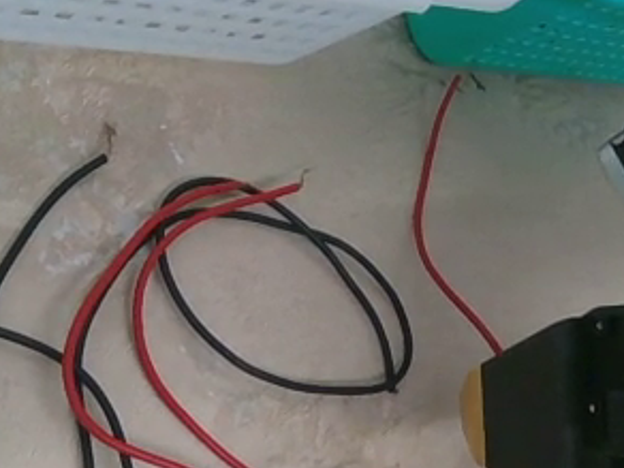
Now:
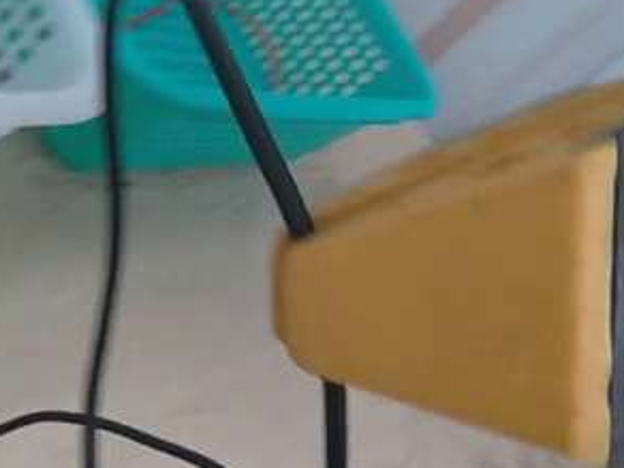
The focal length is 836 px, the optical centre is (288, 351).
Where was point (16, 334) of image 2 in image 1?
[350, 233]
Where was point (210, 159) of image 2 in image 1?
[577, 69]
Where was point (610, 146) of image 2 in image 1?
moved
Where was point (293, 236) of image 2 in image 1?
moved
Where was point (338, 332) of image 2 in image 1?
moved
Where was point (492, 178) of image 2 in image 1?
moved
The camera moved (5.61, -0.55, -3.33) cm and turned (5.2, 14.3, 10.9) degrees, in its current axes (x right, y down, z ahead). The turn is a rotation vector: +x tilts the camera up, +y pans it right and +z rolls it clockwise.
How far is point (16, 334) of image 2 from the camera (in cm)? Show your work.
Same point in image 1: (350, 233)
Lens distortion: small
With the camera's turn undone = (350, 233) rotated by (-5.2, -14.3, -10.9) degrees = (125, 319)
Parallax in x = 125 - 16 = 109 px
Pixels from centre = 125 - 288 = -163 px
Depth = (focal length · move right - pixels from centre · move ahead) / parallax = (836 · 5.61 - (-163) · (-3.33)) / 109 = (4689.96 - 542.79) / 109 = 4147.17 / 109 = 38.0 cm
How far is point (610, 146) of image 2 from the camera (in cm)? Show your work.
Same point in image 1: it moved, so can't triangulate
Depth ≈ 8.6 cm
